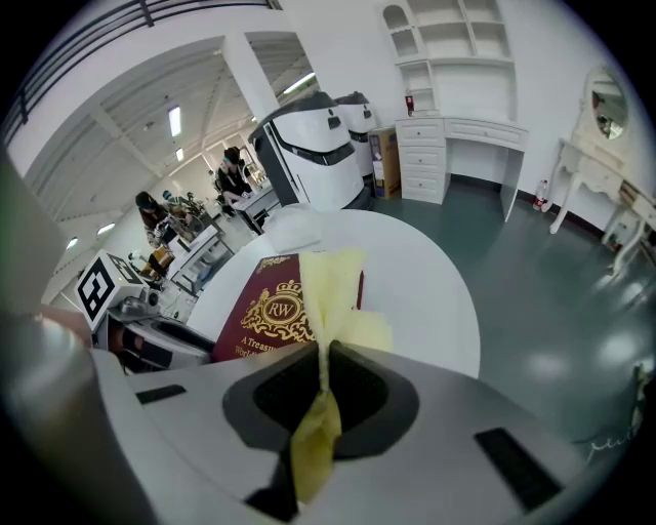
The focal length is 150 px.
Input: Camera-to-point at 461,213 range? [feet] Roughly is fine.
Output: 3
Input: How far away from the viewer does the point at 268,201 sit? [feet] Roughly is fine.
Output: 5
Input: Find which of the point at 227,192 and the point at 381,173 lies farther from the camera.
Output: point at 227,192
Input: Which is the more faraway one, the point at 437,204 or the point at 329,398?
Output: point at 437,204
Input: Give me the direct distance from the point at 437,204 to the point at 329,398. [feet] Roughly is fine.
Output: 5
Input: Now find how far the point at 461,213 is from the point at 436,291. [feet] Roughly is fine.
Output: 5
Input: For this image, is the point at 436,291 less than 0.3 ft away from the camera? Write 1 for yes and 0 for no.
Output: 0
